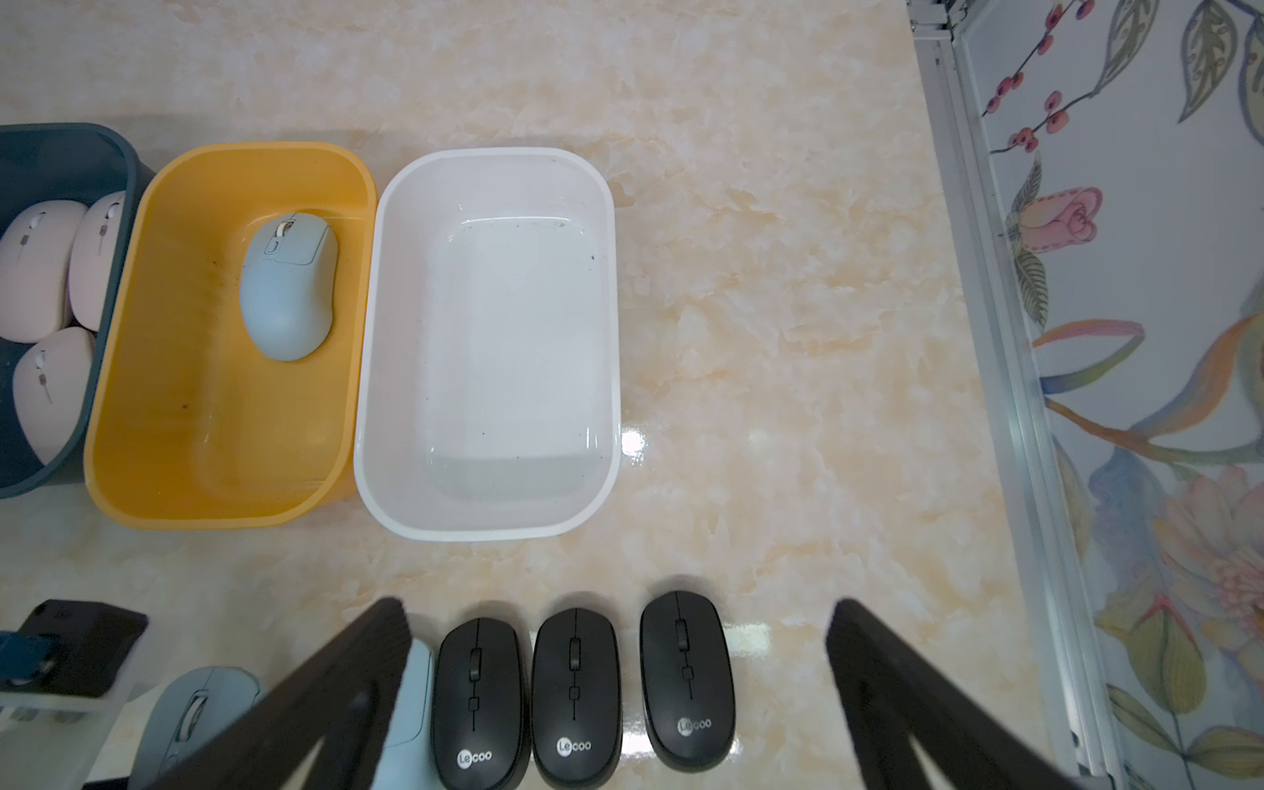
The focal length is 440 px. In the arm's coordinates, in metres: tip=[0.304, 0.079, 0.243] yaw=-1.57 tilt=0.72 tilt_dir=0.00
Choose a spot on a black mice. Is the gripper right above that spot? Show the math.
Black mice: pixel (686, 673)
Spot straight below the gripper: (618, 542)
Error right in the picture ≈ 0.044 m
Error up in the picture ≈ -0.071 m
Picture right, in the arm's axes = (cos(yaw), sin(yaw)) = (cos(-1.57), sin(-1.57)) = (0.001, -1.000)
Picture up, in the arm's axes = (-sin(yaw), cos(yaw)) = (1.000, 0.001)
Move = error right × picture right + error up × picture up = 0.044 × (0.001, -1.000) + (-0.071) × (1.000, 0.001) = (-0.071, -0.044) m
New position = tip + move = (0.304, 0.079) + (-0.071, -0.044) = (0.233, 0.035) m
Distance to move = √((-0.071)² + (-0.044)²) = 0.084 m
Lined up (within 0.02 m)? 0.084 ≥ 0.02, so no
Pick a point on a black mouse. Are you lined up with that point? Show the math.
Black mouse: pixel (577, 700)
Spot straight below the gripper: (618, 542)
Error right in the picture ≈ -0.024 m
Error up in the picture ≈ -0.086 m
Picture right, in the arm's axes = (cos(yaw), sin(yaw)) = (cos(-1.57), sin(-1.57)) = (0.001, -1.000)
Picture up, in the arm's axes = (-sin(yaw), cos(yaw)) = (1.000, 0.001)
Move = error right × picture right + error up × picture up = -0.024 × (0.001, -1.000) + (-0.086) × (1.000, 0.001) = (-0.086, 0.024) m
New position = tip + move = (0.304, 0.079) + (-0.086, 0.024) = (0.218, 0.103) m
Distance to move = √((-0.086)² + 0.024²) = 0.089 m
Lined up (within 0.02 m)? 0.089 ≥ 0.02, so no
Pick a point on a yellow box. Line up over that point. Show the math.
Yellow box: pixel (221, 432)
Spot straight below the gripper: (618, 542)
Error right in the picture ≈ -0.300 m
Error up in the picture ≈ 0.070 m
Picture right, in the arm's axes = (cos(yaw), sin(yaw)) = (cos(-1.57), sin(-1.57)) = (0.001, -1.000)
Picture up, in the arm's axes = (-sin(yaw), cos(yaw)) = (1.000, 0.001)
Move = error right × picture right + error up × picture up = -0.300 × (0.001, -1.000) + 0.070 × (1.000, 0.001) = (0.070, 0.300) m
New position = tip + move = (0.304, 0.079) + (0.070, 0.300) = (0.374, 0.379) m
Distance to move = √(0.070² + 0.300²) = 0.308 m
Lined up to begin with (within 0.02 m)? 0.308 ≥ 0.02, so no
